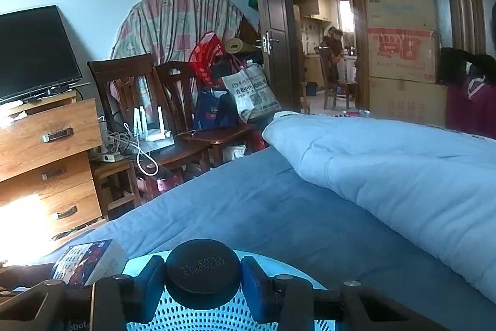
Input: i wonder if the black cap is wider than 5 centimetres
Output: no
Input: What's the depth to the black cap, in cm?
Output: approximately 11.7 centimetres
